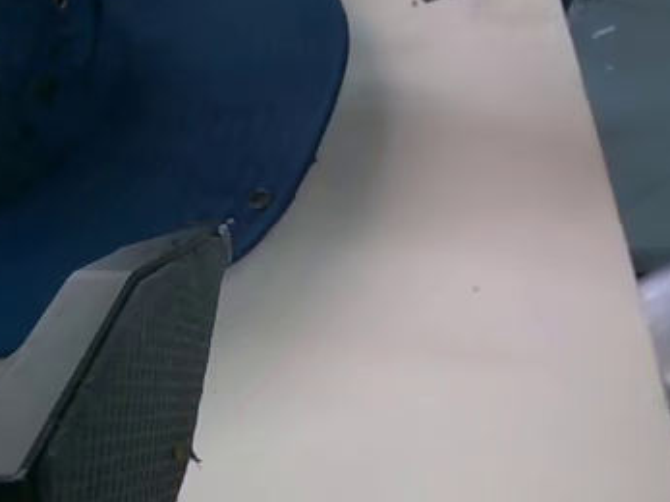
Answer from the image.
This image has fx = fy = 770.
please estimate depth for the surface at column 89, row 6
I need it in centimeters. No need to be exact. 33 cm.
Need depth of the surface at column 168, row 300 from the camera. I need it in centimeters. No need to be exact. 8 cm.
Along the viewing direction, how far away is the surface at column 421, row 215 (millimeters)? 330 mm.
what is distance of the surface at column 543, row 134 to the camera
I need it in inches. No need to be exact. 14 in.
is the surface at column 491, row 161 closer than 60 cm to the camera Yep.
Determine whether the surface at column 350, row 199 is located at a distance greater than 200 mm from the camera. Yep.
